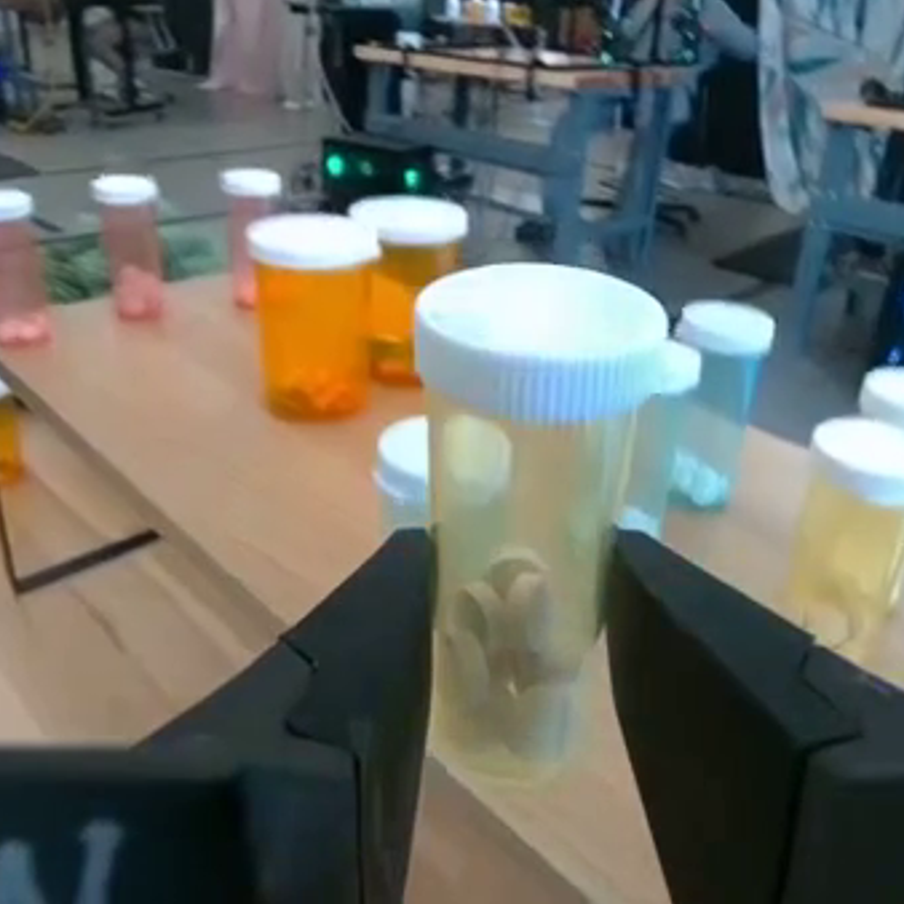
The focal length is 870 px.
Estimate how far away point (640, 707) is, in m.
0.098
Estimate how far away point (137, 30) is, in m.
6.235
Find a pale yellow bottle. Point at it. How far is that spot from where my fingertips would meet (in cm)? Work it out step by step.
Where the fingertips would meet: at (530, 565), depth: about 10.9 cm
Pale yellow bottle: at (530, 525), depth: about 10.0 cm
Ahead = object depth - fingertip depth = 10.0 - 10.9 = -0.9 cm
Right of the fingertips: about -0.1 cm
Down from the fingertips: about -0.6 cm
Distance = sqrt(ahead^2 + right^2 + down^2) = sqrt((-0.9)^2 + (-0.1)^2 + (-0.6)^2) = 1.1 cm
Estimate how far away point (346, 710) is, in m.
0.062
